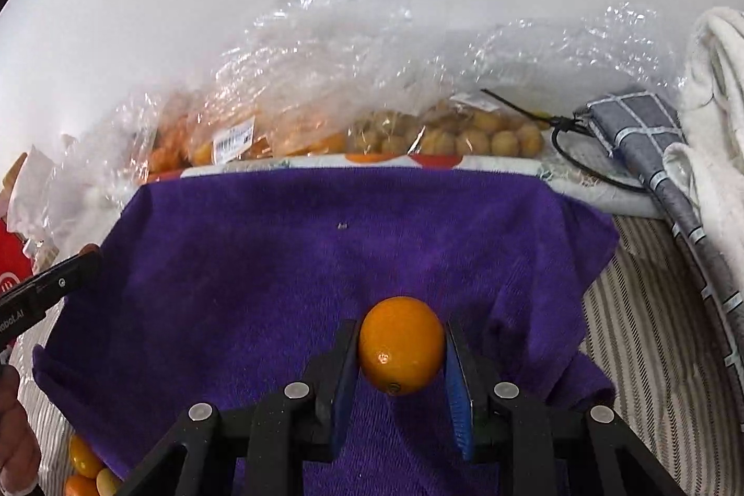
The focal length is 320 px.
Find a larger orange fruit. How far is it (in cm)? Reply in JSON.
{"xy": [402, 334], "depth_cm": 9.9}
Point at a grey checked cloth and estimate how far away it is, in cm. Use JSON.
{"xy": [634, 124], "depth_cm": 16.9}
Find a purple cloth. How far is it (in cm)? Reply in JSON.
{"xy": [228, 279], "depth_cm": 18.5}
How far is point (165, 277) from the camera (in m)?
0.192
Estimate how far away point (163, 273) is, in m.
0.195
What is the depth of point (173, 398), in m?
0.133
